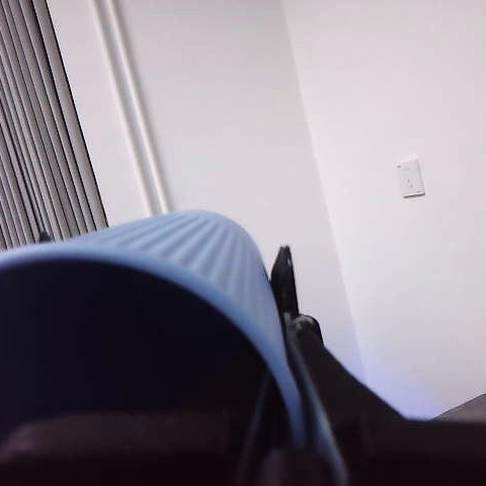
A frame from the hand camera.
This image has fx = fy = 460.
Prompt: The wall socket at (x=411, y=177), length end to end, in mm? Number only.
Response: 91

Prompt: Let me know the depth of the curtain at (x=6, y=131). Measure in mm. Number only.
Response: 1325

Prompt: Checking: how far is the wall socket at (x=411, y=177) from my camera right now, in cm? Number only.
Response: 108.1

